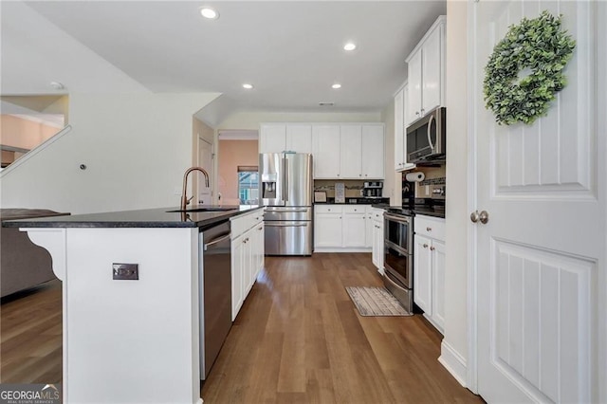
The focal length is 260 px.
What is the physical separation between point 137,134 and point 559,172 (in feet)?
16.8

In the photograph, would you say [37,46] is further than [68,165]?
No

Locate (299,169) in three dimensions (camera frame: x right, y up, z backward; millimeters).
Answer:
(-74, 570, -4531)

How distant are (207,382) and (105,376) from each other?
49cm

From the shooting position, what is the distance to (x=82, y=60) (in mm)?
3498

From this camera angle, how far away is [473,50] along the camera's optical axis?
4.57ft

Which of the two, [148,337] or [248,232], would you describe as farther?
[248,232]

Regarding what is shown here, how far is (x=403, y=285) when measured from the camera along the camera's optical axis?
2396 mm

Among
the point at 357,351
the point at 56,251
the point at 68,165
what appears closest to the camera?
the point at 56,251

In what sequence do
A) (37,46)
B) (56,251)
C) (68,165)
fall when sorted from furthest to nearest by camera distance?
1. (68,165)
2. (37,46)
3. (56,251)

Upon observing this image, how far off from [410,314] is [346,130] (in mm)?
3549

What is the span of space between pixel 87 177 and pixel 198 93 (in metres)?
2.36

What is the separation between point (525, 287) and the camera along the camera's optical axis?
3.59ft

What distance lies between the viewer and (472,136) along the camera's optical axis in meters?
1.40

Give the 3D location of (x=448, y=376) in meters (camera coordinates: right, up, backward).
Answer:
(0.83, -1.01, -1.49)

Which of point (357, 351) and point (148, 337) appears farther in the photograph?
point (357, 351)

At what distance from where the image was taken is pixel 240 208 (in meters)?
2.63

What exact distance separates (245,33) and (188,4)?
0.56m

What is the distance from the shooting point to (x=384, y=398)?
1322 millimetres

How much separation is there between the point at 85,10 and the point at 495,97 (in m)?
3.34

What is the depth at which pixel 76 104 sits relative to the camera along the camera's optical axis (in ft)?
14.1

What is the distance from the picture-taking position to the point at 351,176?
16.3 ft

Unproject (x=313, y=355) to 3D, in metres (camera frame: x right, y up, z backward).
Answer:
(0.06, -0.99, -1.68)
